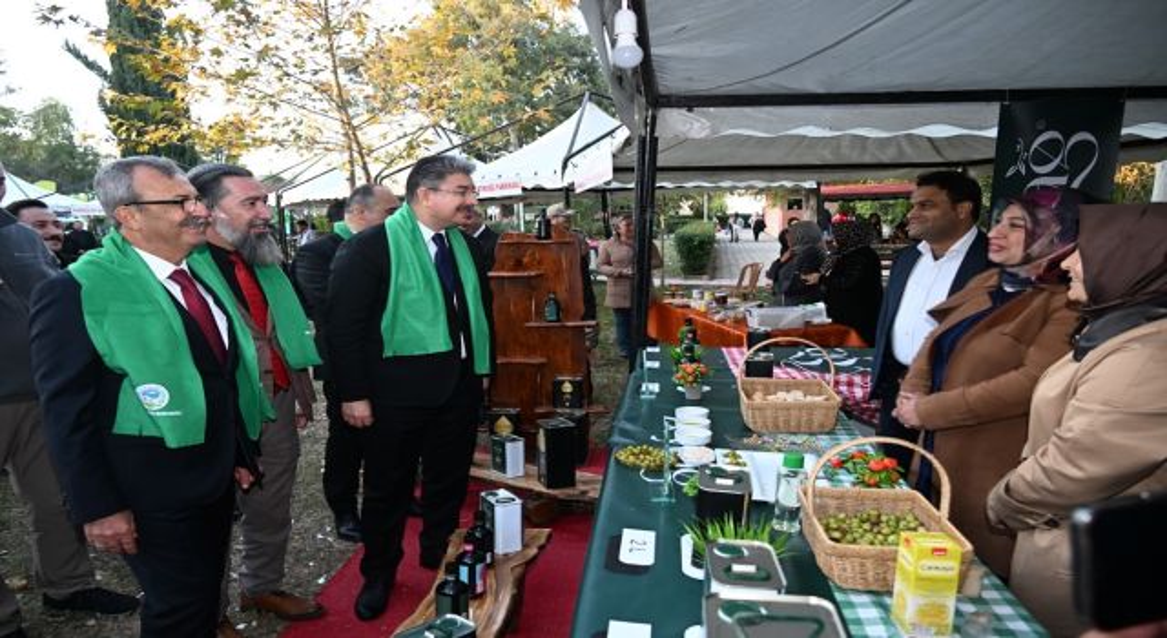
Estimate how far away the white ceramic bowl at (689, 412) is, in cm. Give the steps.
Endpoints: (674, 413), (709, 413)
True span ≈ 14.3 cm
Span in the image = 709 − 674 = 35 px
Focal length ≈ 650 px
Distance = focal length × true span / span in the image = 650 × 14.3 / 35 = 265.6 cm
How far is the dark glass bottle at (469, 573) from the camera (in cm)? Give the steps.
Endpoints: (472, 543), (472, 596)
True span ≈ 19.2 cm
Span in the image = 596 − 543 = 53 px
Distance = focal length × true span / span in the image = 650 × 19.2 / 53 = 235.5 cm
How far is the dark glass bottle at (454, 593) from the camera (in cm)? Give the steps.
Endpoints: (453, 562), (451, 614)
True span ≈ 16.7 cm
Span in the image = √((453 − 451)² + (614 − 562)²) = 52 px
Distance = focal length × true span / span in the image = 650 × 16.7 / 52 = 208.8 cm
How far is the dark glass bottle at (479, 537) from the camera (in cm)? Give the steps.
Endpoints: (483, 510), (484, 562)
True span ≈ 19.9 cm
Span in the image = √((484 − 483)² + (562 − 510)²) = 52 px
Distance = focal length × true span / span in the image = 650 × 19.9 / 52 = 248.7 cm
